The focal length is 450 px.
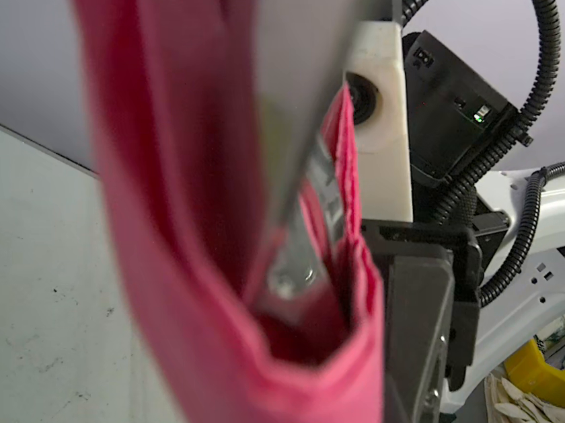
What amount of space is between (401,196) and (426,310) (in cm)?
3.9

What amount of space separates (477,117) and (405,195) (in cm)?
8.3

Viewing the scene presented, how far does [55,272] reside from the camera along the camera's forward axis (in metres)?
0.583

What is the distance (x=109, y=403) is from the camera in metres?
0.509

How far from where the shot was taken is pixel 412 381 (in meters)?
0.130

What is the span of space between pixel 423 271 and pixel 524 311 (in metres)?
0.330

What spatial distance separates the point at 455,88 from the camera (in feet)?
0.689

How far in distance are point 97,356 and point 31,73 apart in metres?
0.426

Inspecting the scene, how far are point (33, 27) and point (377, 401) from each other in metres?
0.767

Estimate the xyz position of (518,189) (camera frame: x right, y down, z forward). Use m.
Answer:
(0.173, -0.015, 0.315)

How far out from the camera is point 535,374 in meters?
0.791

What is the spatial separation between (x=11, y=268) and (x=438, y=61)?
20.77 inches

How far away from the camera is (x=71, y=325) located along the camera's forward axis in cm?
54.7

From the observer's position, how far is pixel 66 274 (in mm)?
588

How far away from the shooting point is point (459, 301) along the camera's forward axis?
17.4 cm

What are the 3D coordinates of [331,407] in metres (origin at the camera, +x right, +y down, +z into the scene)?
(0.007, 0.025, 0.066)

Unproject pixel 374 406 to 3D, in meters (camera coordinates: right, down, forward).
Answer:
(0.014, 0.027, 0.072)

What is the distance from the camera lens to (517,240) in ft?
0.949
